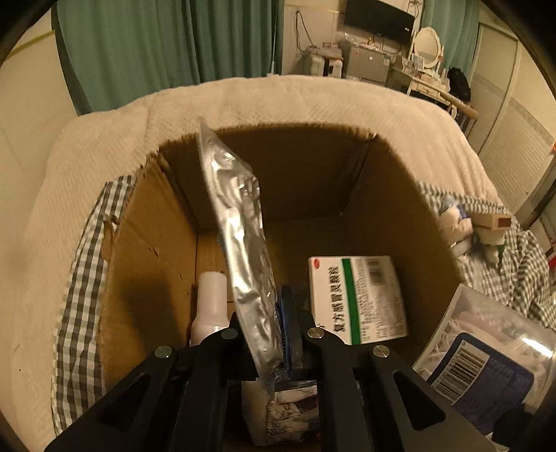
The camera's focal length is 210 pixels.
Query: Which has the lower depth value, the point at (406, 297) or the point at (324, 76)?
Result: the point at (406, 297)
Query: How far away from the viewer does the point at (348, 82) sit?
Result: about 17.2 inches
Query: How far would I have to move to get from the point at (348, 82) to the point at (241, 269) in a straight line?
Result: about 23.8 inches
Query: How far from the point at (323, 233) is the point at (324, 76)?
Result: about 67.8 inches
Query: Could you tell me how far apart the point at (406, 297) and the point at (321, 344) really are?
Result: about 5.0 inches
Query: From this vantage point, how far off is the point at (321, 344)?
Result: about 2.8 inches
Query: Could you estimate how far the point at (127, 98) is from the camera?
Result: about 30.8 inches
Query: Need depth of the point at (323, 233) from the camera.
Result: about 10.9 inches
